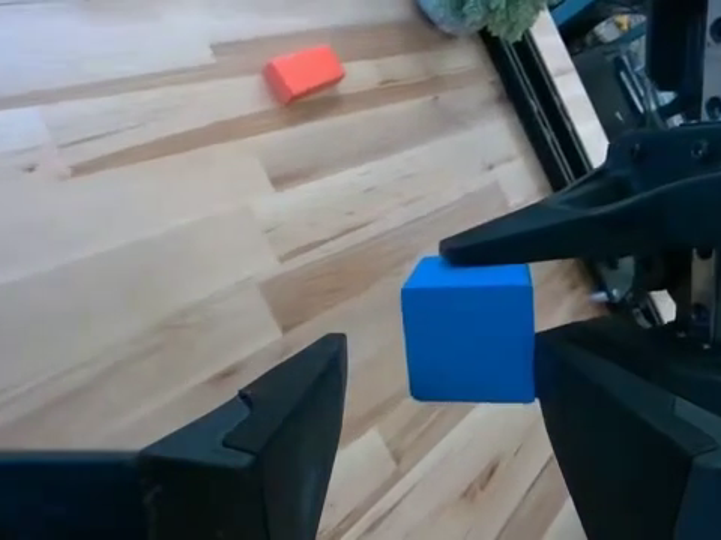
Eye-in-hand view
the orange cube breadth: 1.3 inches
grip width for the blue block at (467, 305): 1.2 inches
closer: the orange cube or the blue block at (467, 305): the blue block
